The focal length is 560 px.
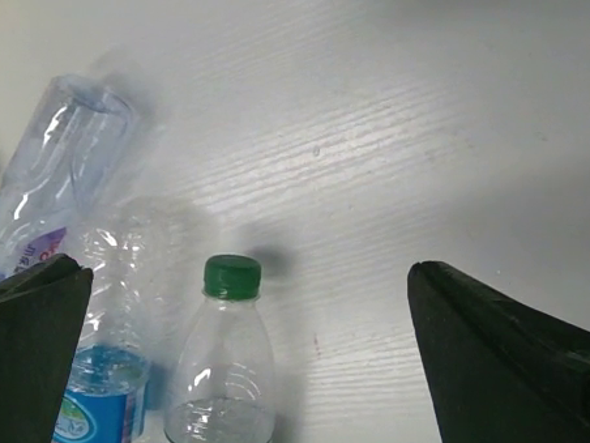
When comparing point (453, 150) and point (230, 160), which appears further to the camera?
point (230, 160)

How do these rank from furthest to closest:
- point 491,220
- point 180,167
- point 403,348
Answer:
point 180,167 > point 403,348 > point 491,220

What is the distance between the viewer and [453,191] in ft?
0.997

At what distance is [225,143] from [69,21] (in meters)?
0.145

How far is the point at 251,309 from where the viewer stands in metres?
0.332

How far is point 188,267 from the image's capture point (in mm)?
363

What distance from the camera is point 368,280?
32.5cm

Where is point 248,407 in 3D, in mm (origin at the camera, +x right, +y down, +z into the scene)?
(-27, 104, 319)

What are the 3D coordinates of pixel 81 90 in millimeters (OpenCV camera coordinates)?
(-131, -80, 333)

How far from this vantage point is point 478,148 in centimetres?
29.7

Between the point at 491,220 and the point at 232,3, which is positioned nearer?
the point at 491,220

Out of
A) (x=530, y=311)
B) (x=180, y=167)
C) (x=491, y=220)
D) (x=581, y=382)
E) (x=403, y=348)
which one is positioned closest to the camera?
(x=581, y=382)

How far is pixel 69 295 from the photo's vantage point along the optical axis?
133 mm

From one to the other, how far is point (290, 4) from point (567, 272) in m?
0.206

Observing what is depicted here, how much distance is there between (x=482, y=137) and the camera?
0.296 m

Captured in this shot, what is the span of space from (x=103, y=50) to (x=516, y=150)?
0.861 ft

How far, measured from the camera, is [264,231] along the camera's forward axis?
1.123 ft

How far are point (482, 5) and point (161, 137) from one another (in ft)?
0.665

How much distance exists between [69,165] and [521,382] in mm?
305

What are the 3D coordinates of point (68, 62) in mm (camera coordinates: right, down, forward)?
(-157, -110, 375)

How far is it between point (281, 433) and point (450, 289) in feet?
0.878

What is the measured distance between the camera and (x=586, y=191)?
284 mm

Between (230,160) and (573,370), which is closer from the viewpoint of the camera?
(573,370)
